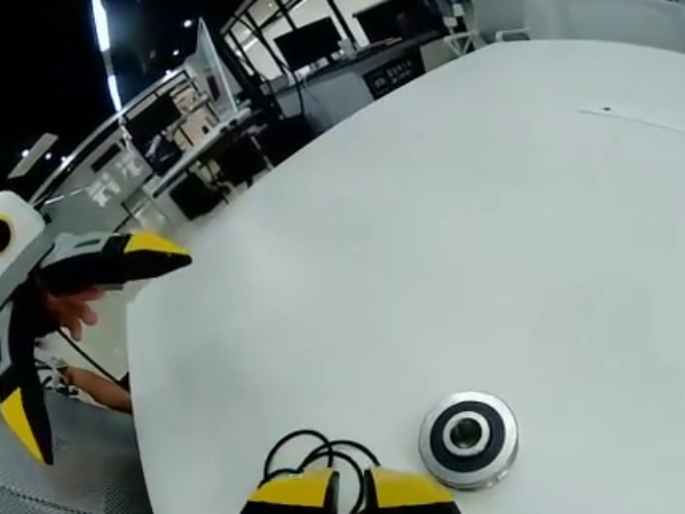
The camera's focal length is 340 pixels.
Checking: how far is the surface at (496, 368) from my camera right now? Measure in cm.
14.6 cm.

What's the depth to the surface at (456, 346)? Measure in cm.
16.8 cm.

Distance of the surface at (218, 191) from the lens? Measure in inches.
148.2 in.

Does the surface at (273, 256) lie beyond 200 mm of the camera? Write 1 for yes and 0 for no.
1

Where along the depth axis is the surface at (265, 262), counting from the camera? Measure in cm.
33.9 cm.

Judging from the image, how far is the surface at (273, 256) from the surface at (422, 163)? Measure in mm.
185 mm.

